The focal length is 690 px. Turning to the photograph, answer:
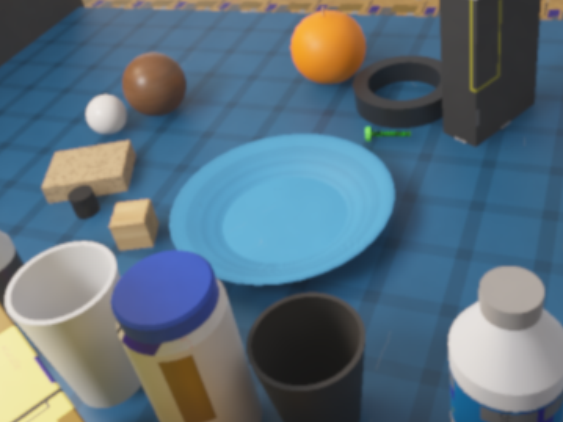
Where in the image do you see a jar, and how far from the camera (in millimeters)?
(188, 355), 373 millimeters

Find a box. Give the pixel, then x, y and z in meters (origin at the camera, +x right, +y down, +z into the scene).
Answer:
(90,170), at (-0.188, -0.041, 0.683)

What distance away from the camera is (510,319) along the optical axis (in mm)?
325

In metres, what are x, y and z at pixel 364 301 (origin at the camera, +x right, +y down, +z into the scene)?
(0.063, 0.068, 0.523)

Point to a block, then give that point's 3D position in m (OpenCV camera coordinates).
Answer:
(134, 225), at (-0.126, 0.012, 0.594)

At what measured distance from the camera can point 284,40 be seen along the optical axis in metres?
0.872

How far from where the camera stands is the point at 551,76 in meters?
0.708

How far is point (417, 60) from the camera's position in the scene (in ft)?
2.399

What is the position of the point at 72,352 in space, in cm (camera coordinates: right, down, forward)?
(-13.0, 8.8, 44.1)

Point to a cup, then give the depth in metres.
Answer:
(80, 333), 0.432 metres

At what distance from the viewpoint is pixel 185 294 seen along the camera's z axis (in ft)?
1.223

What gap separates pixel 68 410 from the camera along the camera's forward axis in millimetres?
238

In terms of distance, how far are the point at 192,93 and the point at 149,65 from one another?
85mm

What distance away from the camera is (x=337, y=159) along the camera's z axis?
637 mm

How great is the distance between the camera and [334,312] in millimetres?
431
